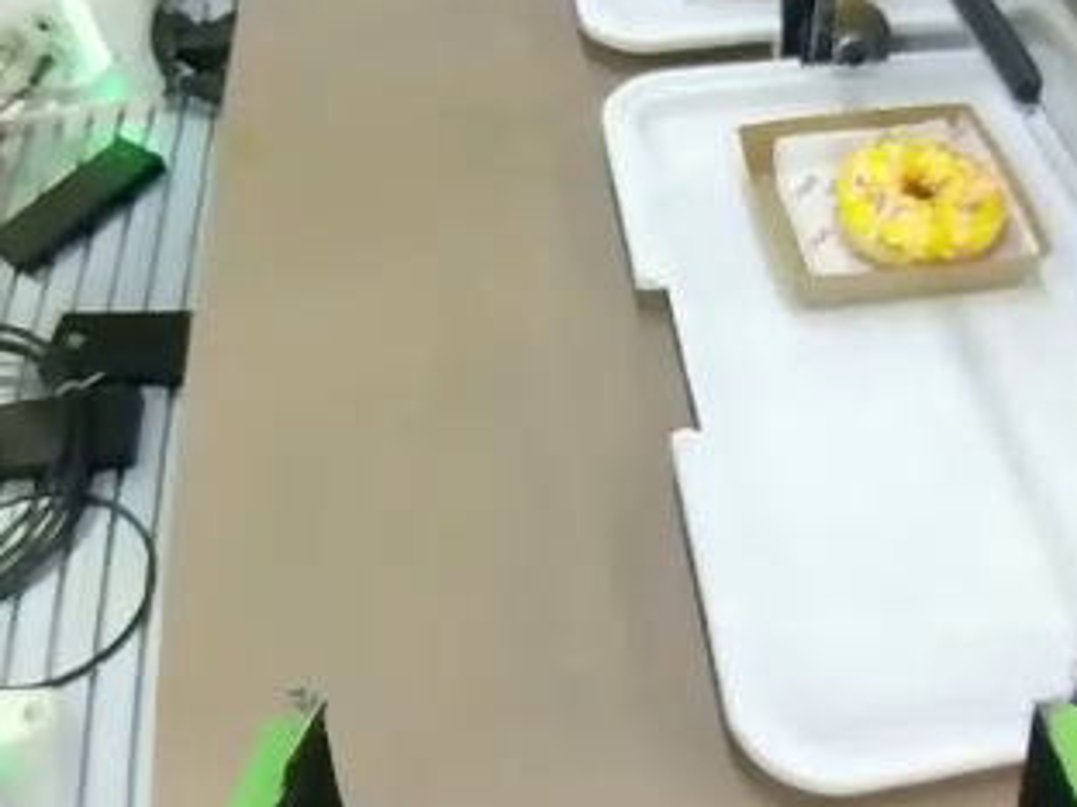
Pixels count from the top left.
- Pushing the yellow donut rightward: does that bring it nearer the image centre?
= no
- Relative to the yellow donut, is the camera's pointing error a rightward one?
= no
